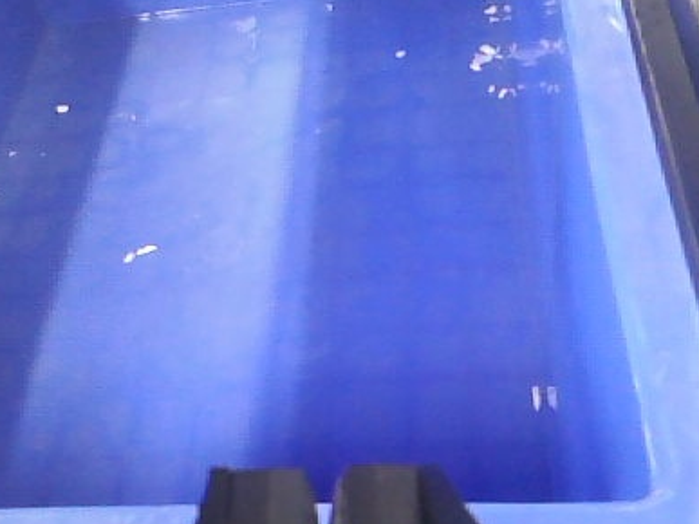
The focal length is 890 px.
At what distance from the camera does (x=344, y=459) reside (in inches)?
14.95

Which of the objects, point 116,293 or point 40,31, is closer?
point 116,293

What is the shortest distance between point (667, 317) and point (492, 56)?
0.36m

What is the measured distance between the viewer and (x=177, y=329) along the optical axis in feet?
1.44

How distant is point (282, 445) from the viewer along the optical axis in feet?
1.27

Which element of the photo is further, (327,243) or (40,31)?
(40,31)

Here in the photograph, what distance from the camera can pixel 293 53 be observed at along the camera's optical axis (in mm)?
567

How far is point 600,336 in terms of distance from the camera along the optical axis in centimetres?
24.6

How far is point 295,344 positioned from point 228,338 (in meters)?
0.03

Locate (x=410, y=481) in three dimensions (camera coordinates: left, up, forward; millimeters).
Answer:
(-7, -26, 103)

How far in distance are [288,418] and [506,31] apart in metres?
0.29

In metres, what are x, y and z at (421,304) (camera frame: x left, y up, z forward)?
(-0.035, -0.020, 0.427)

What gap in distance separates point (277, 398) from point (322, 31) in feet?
0.89

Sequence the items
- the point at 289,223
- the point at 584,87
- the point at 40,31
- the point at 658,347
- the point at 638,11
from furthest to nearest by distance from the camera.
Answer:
the point at 40,31 → the point at 638,11 → the point at 289,223 → the point at 584,87 → the point at 658,347

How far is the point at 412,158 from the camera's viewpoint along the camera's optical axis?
0.49 metres

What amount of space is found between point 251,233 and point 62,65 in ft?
0.70

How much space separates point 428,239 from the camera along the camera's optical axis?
453 millimetres

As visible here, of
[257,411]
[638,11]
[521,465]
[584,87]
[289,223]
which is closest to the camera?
[584,87]

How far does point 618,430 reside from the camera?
223 mm

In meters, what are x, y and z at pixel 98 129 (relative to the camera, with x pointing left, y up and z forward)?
(0.154, 0.081, 0.545)

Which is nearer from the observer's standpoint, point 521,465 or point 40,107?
point 521,465

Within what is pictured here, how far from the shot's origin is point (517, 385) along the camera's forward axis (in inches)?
15.37

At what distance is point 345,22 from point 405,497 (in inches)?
20.13
